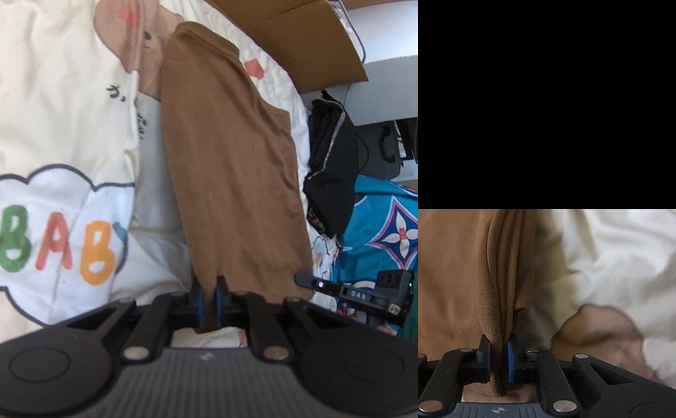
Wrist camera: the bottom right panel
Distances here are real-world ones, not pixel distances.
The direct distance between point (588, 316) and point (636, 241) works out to 7.3 centimetres.
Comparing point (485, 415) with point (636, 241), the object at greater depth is point (636, 241).
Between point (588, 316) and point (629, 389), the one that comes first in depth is point (629, 389).
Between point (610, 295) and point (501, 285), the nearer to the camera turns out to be point (501, 285).
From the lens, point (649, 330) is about 16.4 centimetres away.
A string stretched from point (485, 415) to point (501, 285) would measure 9.8 centimetres.
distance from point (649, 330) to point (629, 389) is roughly 10.9 centimetres
